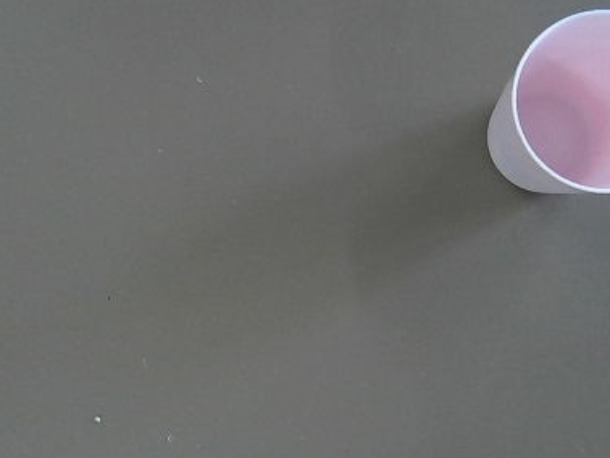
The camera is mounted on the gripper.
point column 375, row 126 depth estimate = 38.8 cm.
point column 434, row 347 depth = 38.0 cm.
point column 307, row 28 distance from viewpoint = 39.1 cm.
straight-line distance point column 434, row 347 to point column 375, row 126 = 11.7 cm.
